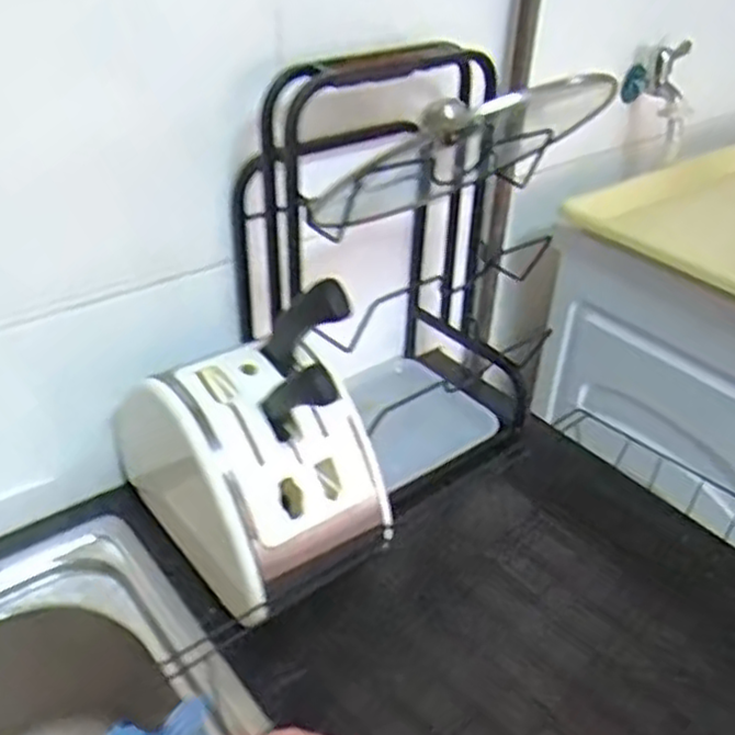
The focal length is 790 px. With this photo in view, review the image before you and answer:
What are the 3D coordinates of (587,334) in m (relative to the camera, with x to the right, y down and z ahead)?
(0.268, -0.041, 0.958)

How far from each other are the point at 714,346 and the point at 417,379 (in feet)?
1.115

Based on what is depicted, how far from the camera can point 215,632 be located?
2.110 feet

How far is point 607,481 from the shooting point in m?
0.842

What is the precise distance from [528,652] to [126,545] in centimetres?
36.8

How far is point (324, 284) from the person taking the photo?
0.569 m

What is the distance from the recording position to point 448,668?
0.645 m

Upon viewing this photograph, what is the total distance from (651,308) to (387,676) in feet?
1.625

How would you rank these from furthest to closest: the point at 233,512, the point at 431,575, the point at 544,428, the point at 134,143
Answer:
the point at 544,428
the point at 134,143
the point at 431,575
the point at 233,512

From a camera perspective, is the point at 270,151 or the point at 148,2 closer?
the point at 270,151

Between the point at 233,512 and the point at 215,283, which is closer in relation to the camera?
the point at 233,512

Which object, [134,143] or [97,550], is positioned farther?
[134,143]

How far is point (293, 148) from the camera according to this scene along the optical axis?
2.048ft

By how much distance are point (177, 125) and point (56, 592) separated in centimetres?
44.9

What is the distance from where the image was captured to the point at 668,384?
2.934 ft

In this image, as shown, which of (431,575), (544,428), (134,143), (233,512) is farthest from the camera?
(544,428)

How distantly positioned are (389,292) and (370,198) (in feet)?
0.440

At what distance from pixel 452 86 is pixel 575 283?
298mm

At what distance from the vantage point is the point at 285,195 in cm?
65.8

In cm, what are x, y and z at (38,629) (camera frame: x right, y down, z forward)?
(-28.5, 22.7, 68.2)

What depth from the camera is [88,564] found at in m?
0.696

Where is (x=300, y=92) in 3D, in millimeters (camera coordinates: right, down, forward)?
(-53, -217, 622)

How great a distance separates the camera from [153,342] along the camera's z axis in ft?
2.558
